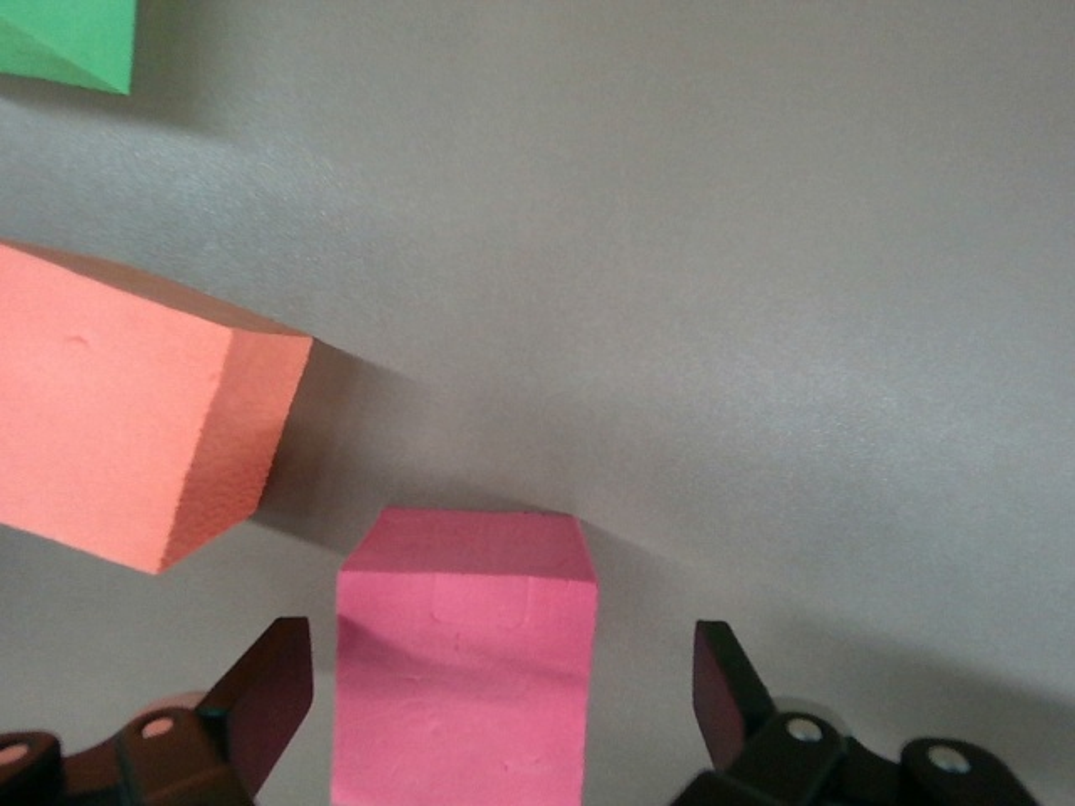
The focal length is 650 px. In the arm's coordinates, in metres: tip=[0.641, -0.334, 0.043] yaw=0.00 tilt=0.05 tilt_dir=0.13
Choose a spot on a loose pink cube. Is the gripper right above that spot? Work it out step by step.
Loose pink cube: pixel (472, 580)
Spot straight below the gripper: (501, 656)
Error right in the picture ≈ -0.006 m
Error up in the picture ≈ 0.023 m
Picture right, in the arm's axes = (cos(yaw), sin(yaw)) = (cos(0.00), sin(0.00)) = (1.000, 0.000)
Picture up, in the arm's axes = (-sin(yaw), cos(yaw)) = (0.000, 1.000)
Move = error right × picture right + error up × picture up = -0.006 × (1.000, 0.000) + 0.023 × (0.000, 1.000) = (-0.006, 0.023) m
Goal = tip + move = (0.641, -0.334) + (-0.006, 0.023) = (0.635, -0.311) m
Distance to move = √((-0.006)² + 0.023²) = 0.024 m
Lined up (within 0.02 m)? 0.024 ≥ 0.02, so no
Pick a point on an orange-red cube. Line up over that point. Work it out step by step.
Orange-red cube: pixel (118, 422)
Spot straight below the gripper: (501, 656)
Error right in the picture ≈ -0.084 m
Error up in the picture ≈ 0.062 m
Picture right, in the arm's axes = (cos(yaw), sin(yaw)) = (cos(0.00), sin(0.00)) = (1.000, 0.000)
Picture up, in the arm's axes = (-sin(yaw), cos(yaw)) = (0.000, 1.000)
Move = error right × picture right + error up × picture up = -0.084 × (1.000, 0.000) + 0.062 × (0.000, 1.000) = (-0.084, 0.062) m
Goal = tip + move = (0.641, -0.334) + (-0.084, 0.062) = (0.557, -0.272) m
Distance to move = √((-0.084)² + 0.062²) = 0.104 m
Already lined up (within 0.02 m)? 0.104 ≥ 0.02, so no
